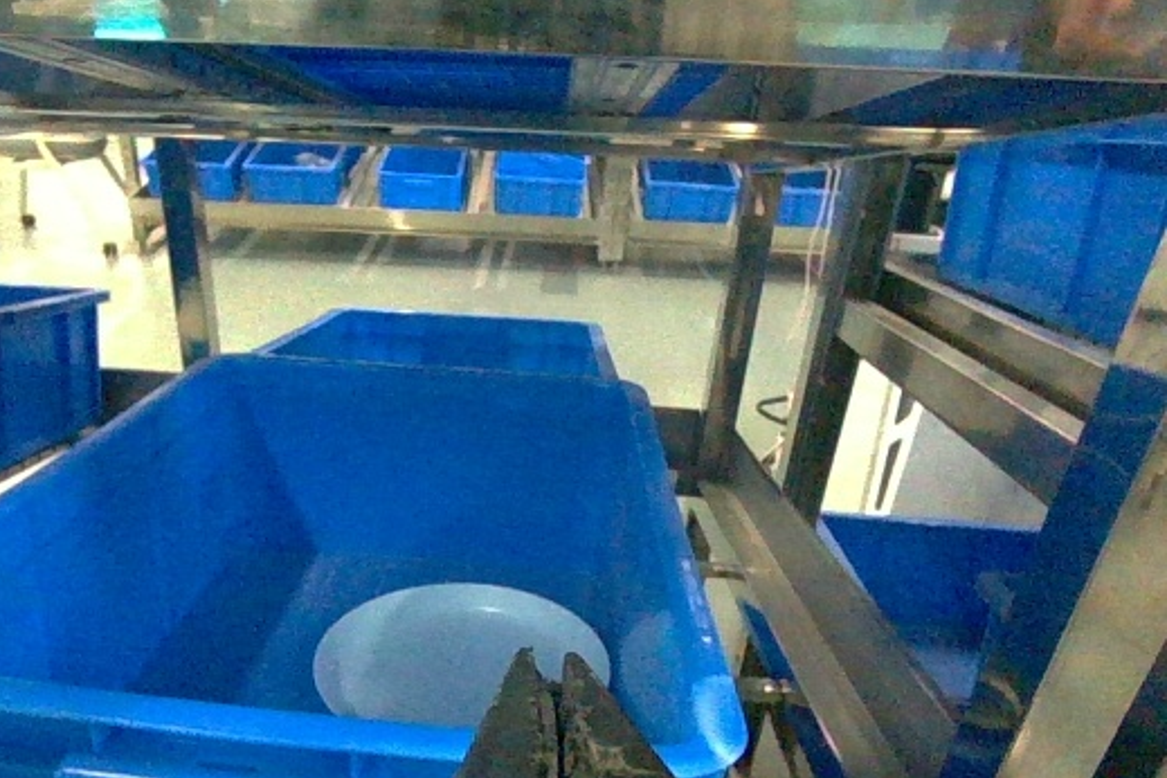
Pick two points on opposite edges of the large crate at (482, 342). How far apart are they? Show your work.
Actual span ≈ 33.6 cm
Opposite edges: (294, 330), (608, 351)
Apparent span = √((608 − 294)² + (351 − 330)²) = 315 px
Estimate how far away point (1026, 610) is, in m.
0.357
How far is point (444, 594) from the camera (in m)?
0.642
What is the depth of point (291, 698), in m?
0.589
